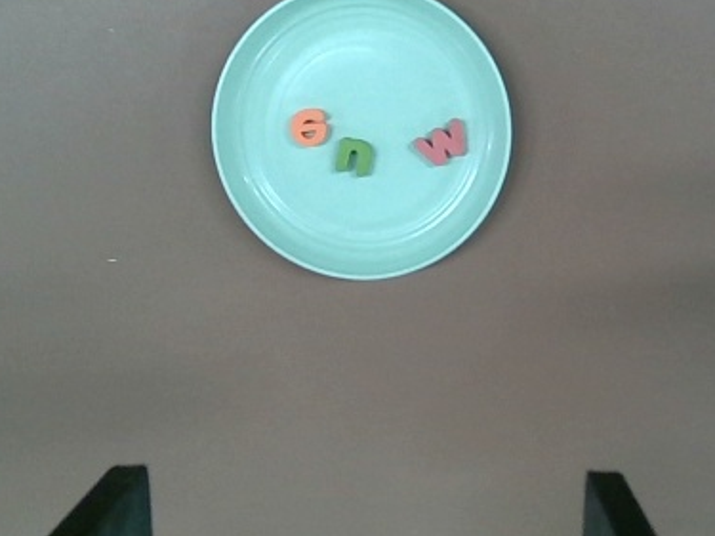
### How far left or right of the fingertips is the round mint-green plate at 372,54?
1.9 centimeters left

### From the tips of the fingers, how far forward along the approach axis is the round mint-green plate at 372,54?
34.9 centimeters

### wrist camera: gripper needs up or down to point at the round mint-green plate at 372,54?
Up

